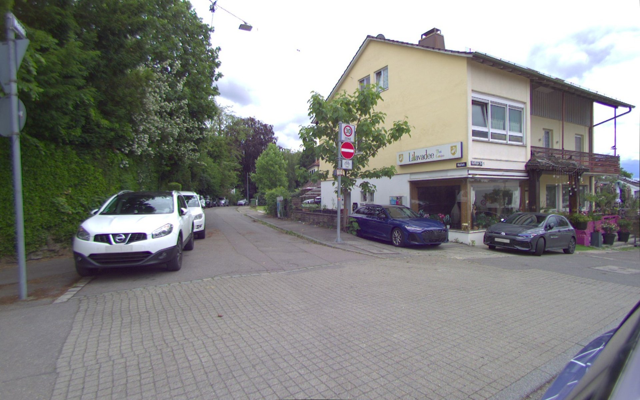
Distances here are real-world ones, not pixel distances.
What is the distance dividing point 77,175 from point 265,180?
35928 millimetres

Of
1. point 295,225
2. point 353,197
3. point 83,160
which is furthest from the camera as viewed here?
point 353,197

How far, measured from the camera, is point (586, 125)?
20.9 metres

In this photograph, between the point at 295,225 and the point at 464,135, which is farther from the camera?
the point at 295,225

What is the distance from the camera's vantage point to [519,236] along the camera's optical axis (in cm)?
1107

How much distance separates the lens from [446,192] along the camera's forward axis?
18299 millimetres

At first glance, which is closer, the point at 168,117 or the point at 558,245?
the point at 558,245

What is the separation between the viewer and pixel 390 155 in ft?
54.5

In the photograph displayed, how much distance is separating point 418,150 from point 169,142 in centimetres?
1070

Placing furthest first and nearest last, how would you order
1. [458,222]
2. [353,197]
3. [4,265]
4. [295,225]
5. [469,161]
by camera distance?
[353,197]
[295,225]
[458,222]
[469,161]
[4,265]

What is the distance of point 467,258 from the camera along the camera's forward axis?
9.31 m

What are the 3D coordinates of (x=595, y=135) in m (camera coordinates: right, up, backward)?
(18.01, 3.76, -21.29)

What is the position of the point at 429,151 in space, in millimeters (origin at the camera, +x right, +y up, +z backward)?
(4902, 1843, -14203)

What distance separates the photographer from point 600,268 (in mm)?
8634

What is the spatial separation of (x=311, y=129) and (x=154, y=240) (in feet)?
25.8

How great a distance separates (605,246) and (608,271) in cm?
1019

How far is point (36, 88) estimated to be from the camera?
5.30m

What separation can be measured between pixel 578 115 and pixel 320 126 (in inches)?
694

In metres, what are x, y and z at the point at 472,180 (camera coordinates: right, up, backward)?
(6.31, 0.62, -13.29)

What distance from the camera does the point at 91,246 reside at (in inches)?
224

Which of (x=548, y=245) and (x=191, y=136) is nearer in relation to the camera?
(x=548, y=245)

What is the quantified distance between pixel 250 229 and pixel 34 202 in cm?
821

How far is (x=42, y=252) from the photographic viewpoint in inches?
305
